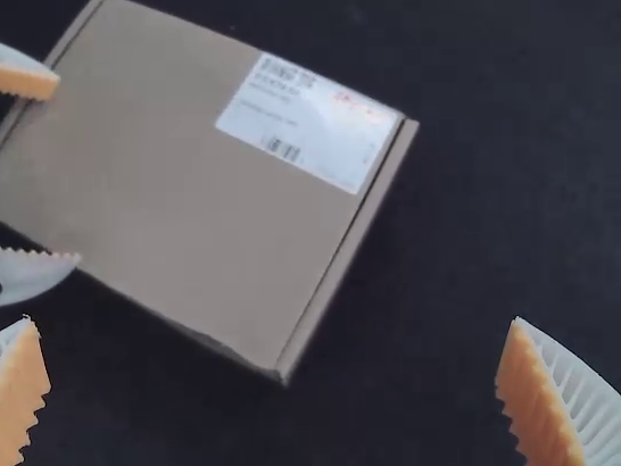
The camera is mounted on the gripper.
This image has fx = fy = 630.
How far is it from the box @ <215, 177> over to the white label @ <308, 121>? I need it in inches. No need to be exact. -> Between the box @ <215, 177> and the white label @ <308, 121>, the distance is 2 inches.
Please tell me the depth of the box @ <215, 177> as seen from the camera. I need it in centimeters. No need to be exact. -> The depth of the box @ <215, 177> is 27 centimeters.
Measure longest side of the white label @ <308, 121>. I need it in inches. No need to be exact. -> A ruler laid along the white label @ <308, 121> would read about 3 inches.
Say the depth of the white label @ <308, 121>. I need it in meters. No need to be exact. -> In this image, the depth of the white label @ <308, 121> is roughly 0.27 meters.
